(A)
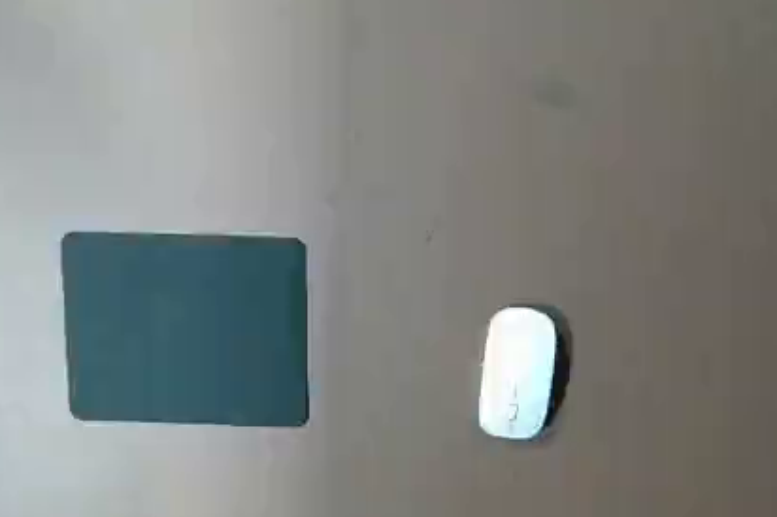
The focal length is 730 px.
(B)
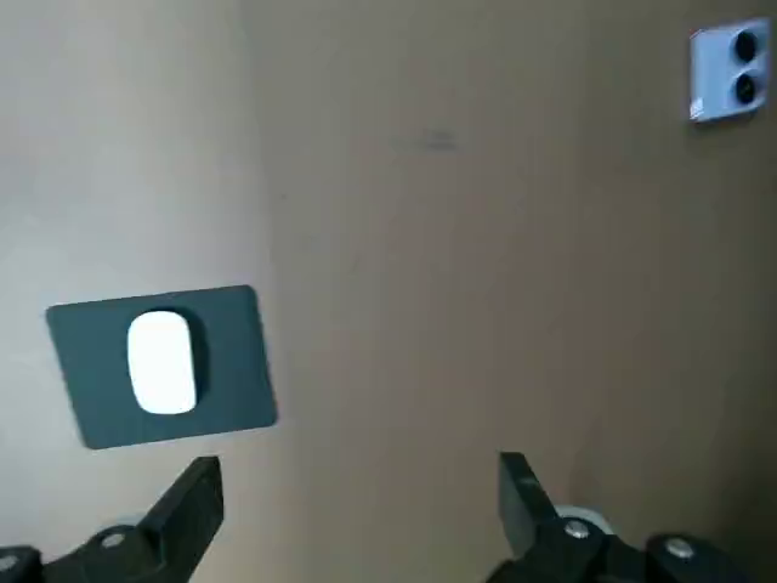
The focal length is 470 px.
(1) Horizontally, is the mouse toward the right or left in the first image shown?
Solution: right
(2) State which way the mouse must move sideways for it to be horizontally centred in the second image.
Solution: right
